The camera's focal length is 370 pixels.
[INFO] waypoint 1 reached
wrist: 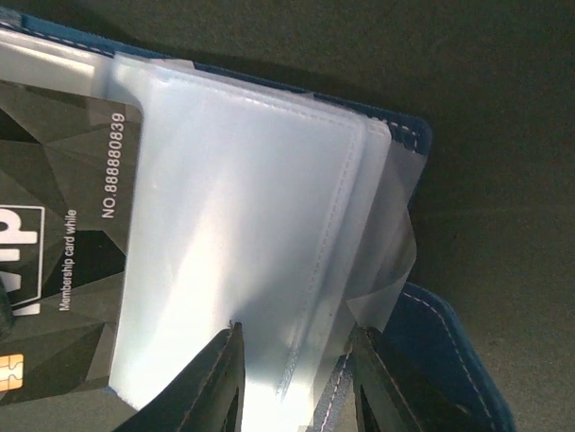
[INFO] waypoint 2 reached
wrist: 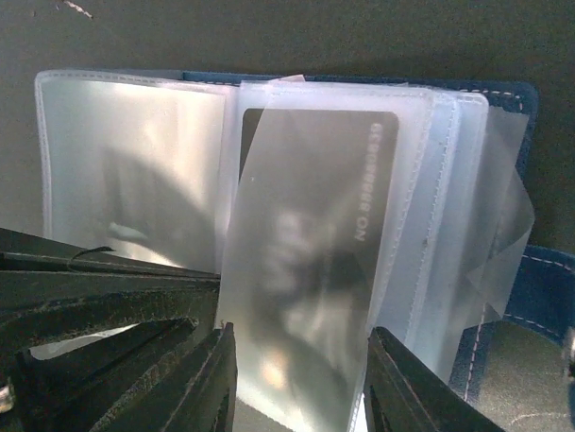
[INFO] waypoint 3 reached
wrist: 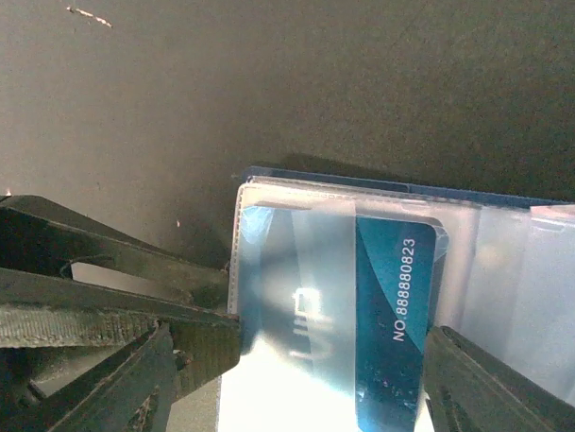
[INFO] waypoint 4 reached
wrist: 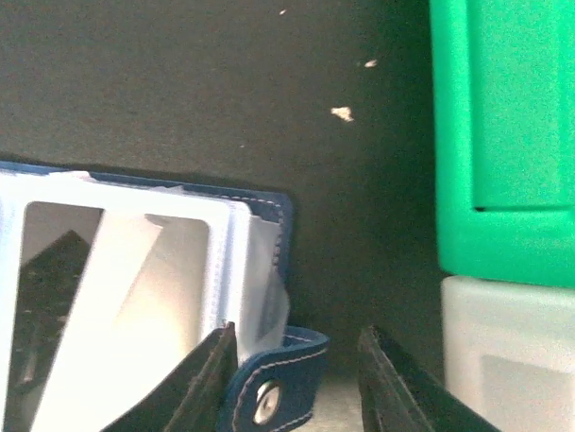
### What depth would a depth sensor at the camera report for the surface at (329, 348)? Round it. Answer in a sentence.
The distance from the camera to the surface at (329, 348) is 12 cm.

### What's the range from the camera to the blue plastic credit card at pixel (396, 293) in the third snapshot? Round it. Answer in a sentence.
The blue plastic credit card at pixel (396, 293) in the third snapshot appears at a camera distance of 9 cm.

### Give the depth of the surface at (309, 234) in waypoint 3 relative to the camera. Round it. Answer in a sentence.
The surface at (309, 234) in waypoint 3 sits 10 cm from the camera.

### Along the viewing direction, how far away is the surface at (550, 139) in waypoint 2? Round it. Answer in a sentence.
In camera coordinates, the surface at (550, 139) in waypoint 2 has a depth of 9 cm.

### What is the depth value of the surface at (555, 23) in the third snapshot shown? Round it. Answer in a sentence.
From where the picture was taken, the surface at (555, 23) in the third snapshot shown is about 8 cm away.

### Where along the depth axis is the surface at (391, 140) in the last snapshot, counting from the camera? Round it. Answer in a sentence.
In camera coordinates, the surface at (391, 140) in the last snapshot has a depth of 12 cm.

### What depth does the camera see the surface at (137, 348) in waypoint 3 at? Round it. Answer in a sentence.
The scene depth at the surface at (137, 348) in waypoint 3 is 8 cm.

